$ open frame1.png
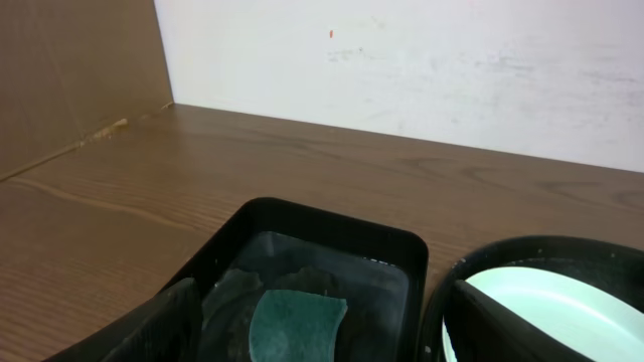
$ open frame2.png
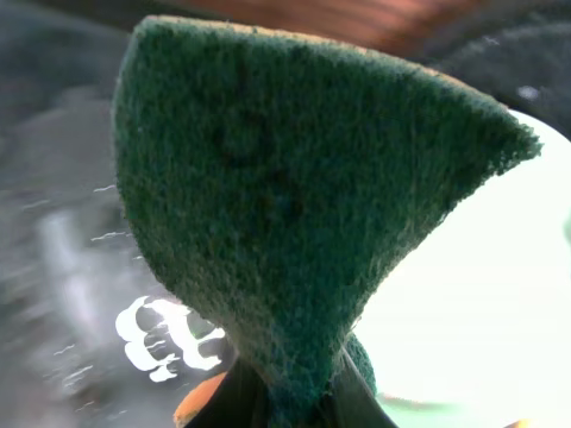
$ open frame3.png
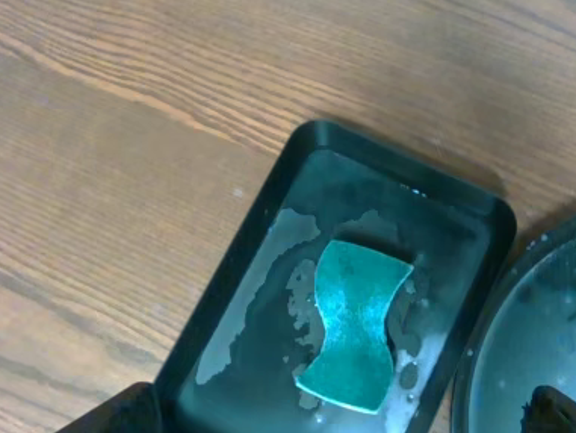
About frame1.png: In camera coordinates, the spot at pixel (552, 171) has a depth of 513 millimetres.
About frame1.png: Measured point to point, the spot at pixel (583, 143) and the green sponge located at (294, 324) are 550 millimetres apart.
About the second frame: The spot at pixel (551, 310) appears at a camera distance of 229 millimetres.
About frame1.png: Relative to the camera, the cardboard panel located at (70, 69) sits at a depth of 494 millimetres.
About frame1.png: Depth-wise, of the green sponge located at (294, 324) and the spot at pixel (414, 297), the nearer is the green sponge located at (294, 324).
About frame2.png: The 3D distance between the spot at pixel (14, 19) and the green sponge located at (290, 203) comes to 199 millimetres.
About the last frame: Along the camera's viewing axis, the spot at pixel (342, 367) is 346 millimetres out.
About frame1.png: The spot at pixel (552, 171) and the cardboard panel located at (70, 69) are 764 millimetres apart.
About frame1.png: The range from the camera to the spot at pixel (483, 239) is 371 millimetres.
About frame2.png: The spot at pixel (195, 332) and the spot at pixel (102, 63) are 147 millimetres apart.
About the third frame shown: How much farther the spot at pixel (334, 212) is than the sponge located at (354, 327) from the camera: 57 millimetres.
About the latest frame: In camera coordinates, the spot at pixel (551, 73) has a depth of 413 millimetres.
